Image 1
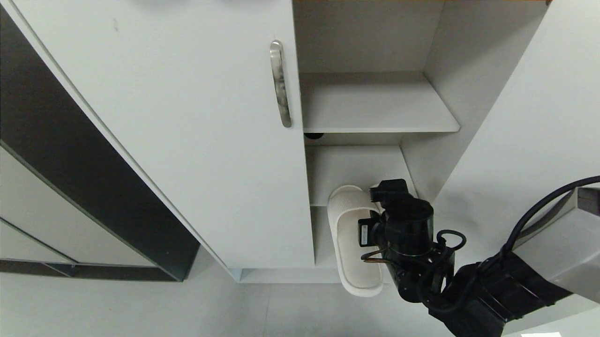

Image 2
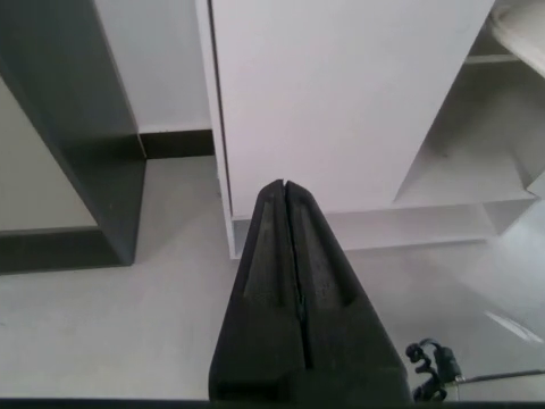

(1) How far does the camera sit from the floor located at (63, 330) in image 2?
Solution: About 56.6cm.
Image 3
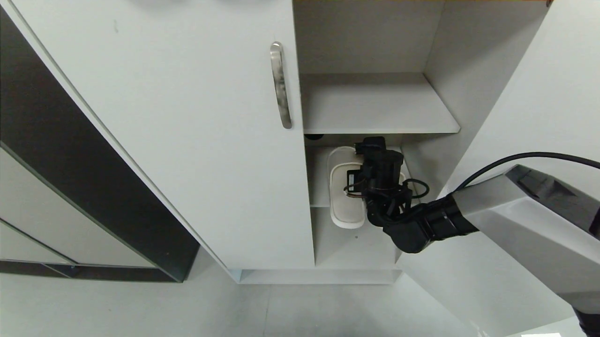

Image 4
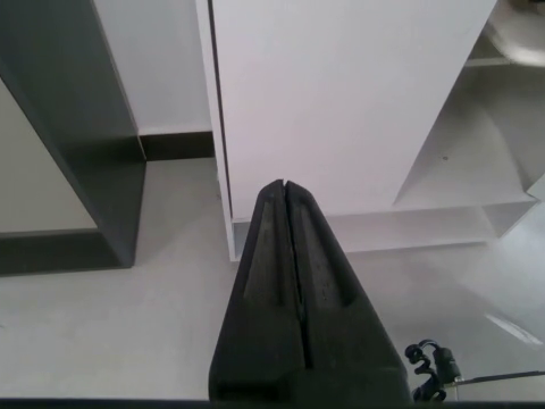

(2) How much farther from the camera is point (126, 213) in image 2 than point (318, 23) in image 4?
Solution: 30.1cm.
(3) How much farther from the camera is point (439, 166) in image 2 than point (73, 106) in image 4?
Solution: 15.9cm.
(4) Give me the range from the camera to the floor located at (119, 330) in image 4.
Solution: About 57.3cm.
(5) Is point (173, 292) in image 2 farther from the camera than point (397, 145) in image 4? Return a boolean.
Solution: True
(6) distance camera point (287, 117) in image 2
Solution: About 39.1cm.
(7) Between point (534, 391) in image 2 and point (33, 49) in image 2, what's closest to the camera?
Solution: Point (33, 49) in image 2.
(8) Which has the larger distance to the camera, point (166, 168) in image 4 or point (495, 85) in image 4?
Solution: Point (166, 168) in image 4.
